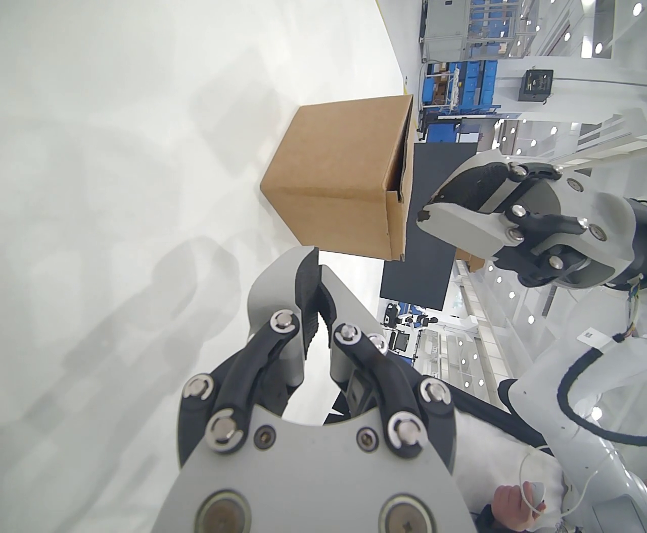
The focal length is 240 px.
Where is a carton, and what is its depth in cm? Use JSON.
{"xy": [343, 188], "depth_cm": 13.7}
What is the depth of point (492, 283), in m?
6.543
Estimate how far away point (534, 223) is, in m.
0.125
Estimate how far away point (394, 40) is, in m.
2.787
